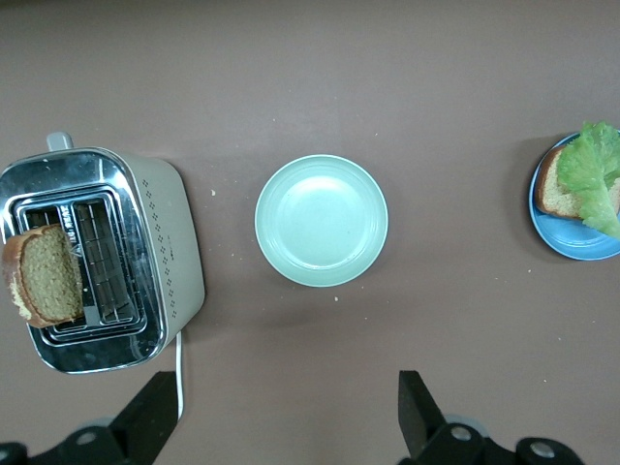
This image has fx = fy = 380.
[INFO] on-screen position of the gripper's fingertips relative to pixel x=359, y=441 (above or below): above
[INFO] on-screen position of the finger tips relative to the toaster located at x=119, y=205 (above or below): below
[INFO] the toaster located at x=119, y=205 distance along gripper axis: 24.1 centimeters
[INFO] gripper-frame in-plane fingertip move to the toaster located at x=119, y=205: left: 19.6 centimeters; up: 7.4 centimeters
